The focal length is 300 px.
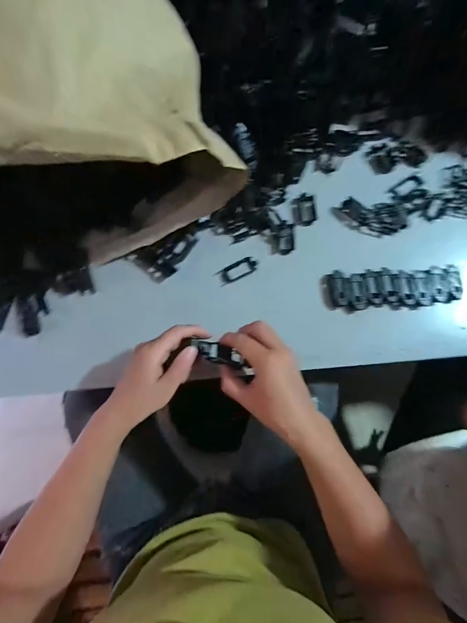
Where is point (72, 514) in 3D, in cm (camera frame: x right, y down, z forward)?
(-16.1, 20.4, 29.9)

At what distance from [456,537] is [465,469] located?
3.31 inches

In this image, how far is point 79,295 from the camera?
0.414 m

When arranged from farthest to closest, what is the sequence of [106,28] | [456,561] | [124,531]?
1. [124,531]
2. [456,561]
3. [106,28]

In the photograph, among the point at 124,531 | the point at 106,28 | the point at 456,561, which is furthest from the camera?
the point at 124,531

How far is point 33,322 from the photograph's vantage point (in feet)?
1.297

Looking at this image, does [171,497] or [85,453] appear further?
[171,497]

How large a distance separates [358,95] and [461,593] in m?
0.673

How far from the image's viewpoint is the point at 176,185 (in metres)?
0.393

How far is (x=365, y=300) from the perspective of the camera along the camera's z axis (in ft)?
1.319

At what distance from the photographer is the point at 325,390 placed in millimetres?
504

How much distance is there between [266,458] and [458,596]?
0.275 meters

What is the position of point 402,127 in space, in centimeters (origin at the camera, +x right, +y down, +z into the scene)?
(26.9, -29.4, 47.6)

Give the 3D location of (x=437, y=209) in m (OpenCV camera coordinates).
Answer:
(0.302, -0.151, 0.441)

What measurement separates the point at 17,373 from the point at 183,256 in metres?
0.330

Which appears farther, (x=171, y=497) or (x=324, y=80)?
(x=171, y=497)

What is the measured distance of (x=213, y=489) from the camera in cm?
48.1

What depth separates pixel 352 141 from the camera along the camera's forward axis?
17.96 inches

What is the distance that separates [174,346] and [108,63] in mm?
273

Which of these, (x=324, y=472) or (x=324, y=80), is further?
(x=324, y=80)

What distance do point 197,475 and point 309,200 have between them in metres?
0.467

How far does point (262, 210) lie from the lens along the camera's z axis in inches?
16.81

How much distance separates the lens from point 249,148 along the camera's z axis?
42.6 cm
